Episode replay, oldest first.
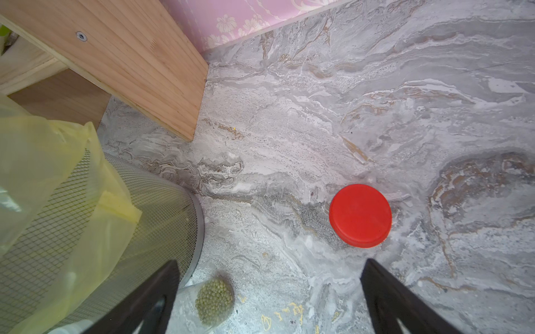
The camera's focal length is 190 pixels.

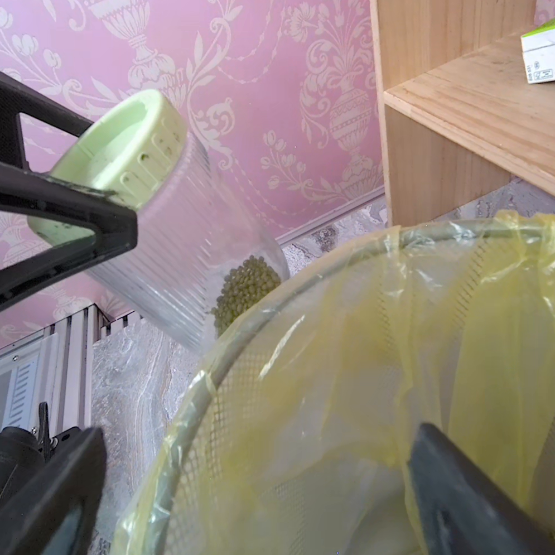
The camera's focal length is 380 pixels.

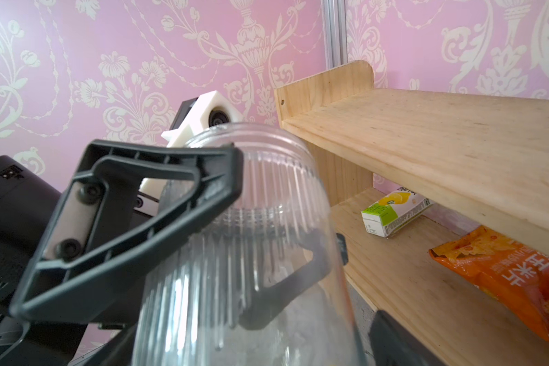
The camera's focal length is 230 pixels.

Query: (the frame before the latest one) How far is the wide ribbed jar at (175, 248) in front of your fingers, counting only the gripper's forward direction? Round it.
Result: Approx. 9 centimeters.
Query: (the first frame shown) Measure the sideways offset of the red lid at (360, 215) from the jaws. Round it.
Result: About 11 centimeters right.
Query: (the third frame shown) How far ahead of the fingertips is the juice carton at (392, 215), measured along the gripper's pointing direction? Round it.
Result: The juice carton at (392, 215) is 29 centimeters ahead.
